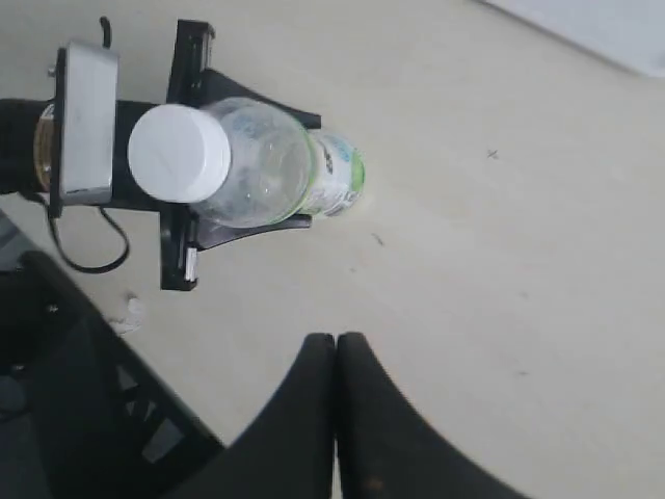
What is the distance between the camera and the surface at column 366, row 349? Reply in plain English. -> The camera is separated from the surface at column 366, row 349 by 0.105 m.
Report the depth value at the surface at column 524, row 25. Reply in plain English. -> The surface at column 524, row 25 is at a depth of 0.381 m.
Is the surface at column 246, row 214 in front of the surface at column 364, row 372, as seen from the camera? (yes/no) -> no
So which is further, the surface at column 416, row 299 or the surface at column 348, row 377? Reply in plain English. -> For the surface at column 416, row 299 versus the surface at column 348, row 377, the deeper object is the surface at column 416, row 299.
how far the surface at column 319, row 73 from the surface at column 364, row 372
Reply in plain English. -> Taking depth into account, the surface at column 319, row 73 and the surface at column 364, row 372 are 0.389 m apart.
